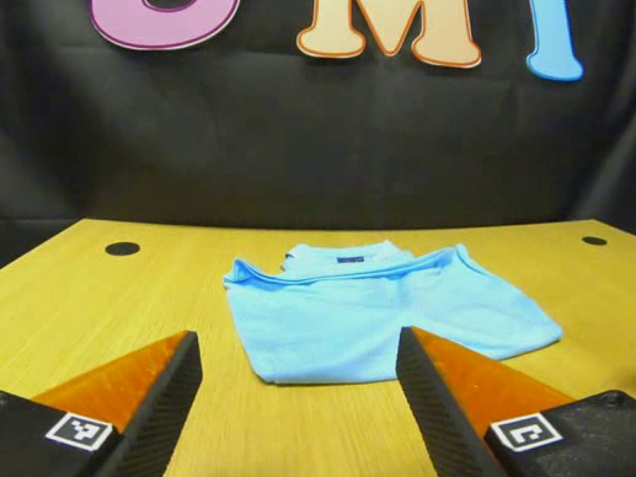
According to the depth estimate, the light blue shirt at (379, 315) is 393mm from the camera.
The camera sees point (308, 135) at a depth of 600mm.
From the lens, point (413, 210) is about 671mm away.
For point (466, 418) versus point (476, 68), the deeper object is point (476, 68).
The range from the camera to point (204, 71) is 543mm.
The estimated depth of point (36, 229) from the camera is 585mm.
